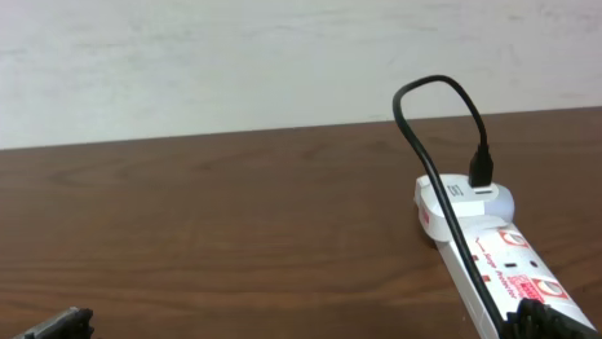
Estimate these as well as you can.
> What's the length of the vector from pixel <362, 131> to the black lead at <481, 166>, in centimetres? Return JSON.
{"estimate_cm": 26.7}
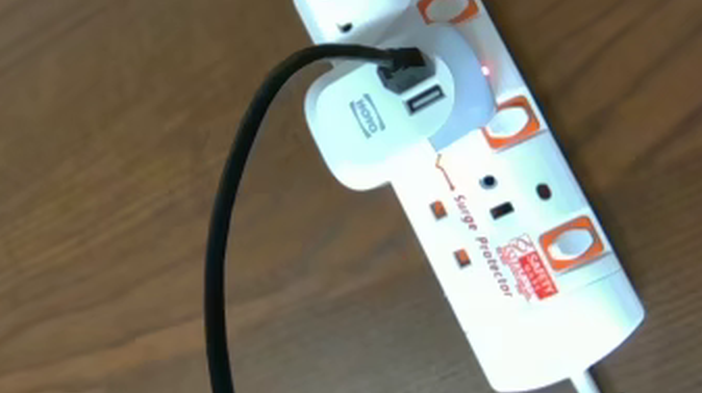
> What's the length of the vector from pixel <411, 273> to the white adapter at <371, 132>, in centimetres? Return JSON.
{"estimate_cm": 8.4}
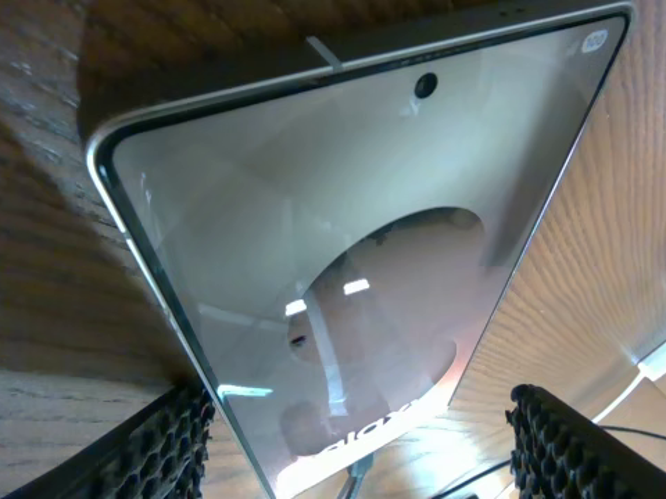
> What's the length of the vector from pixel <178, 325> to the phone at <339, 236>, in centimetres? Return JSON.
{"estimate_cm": 2.7}
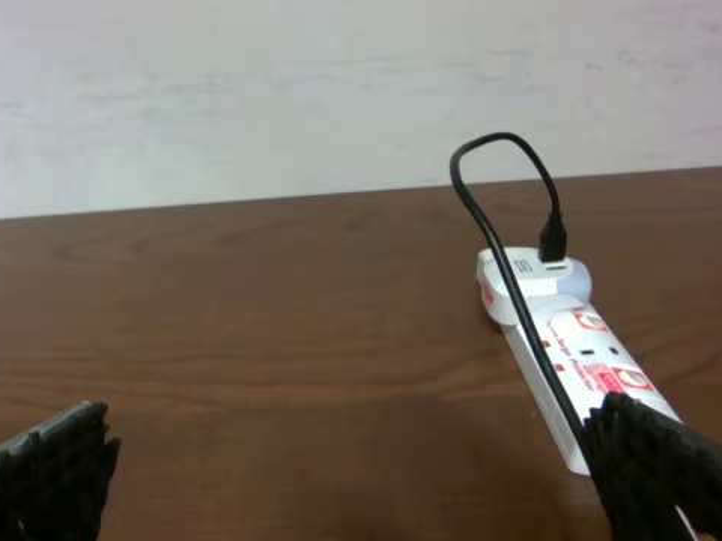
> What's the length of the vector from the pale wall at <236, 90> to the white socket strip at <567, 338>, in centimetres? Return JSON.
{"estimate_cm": 43.9}
